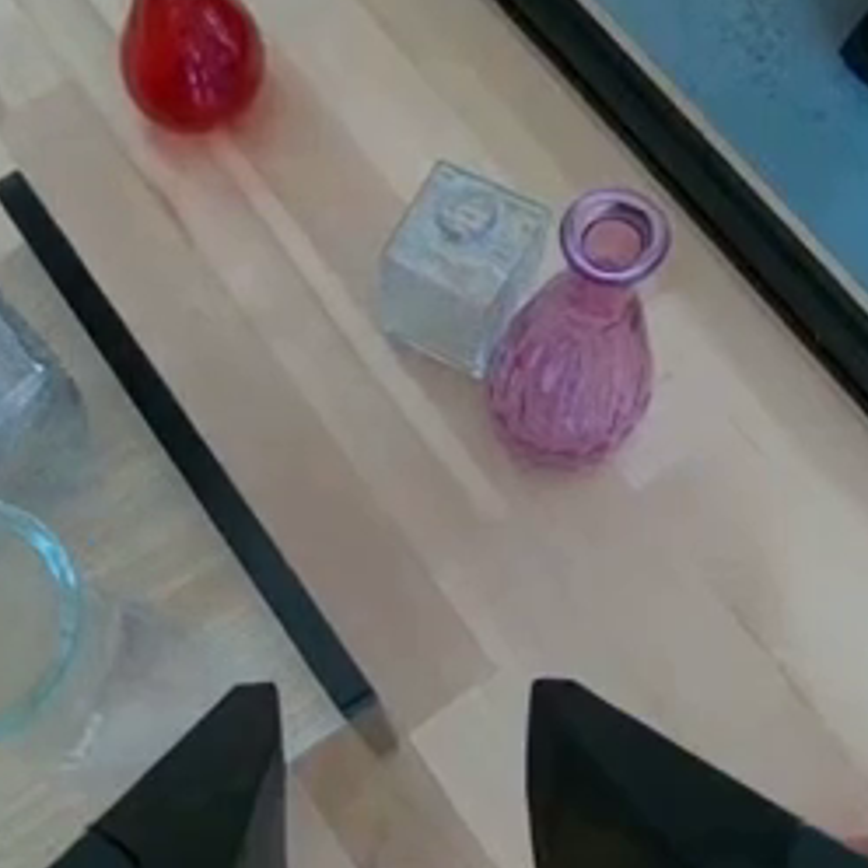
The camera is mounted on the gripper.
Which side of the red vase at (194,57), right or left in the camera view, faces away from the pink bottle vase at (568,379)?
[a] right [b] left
b
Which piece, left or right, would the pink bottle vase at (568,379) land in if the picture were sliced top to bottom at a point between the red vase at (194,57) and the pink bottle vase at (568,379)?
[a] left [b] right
b
